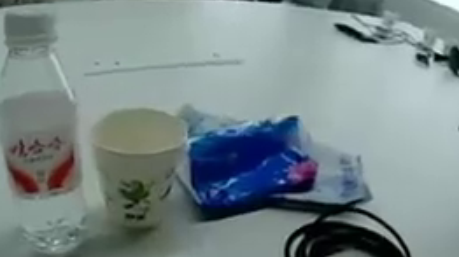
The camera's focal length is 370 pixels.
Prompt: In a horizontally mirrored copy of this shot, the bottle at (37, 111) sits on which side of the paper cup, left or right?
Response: right

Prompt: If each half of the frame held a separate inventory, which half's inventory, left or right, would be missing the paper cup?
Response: right

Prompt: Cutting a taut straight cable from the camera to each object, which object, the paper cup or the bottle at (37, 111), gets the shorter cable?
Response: the bottle

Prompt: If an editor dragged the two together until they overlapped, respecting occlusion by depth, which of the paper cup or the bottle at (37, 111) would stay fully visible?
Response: the bottle

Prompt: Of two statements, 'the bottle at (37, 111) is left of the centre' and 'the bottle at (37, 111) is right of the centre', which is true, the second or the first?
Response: the first

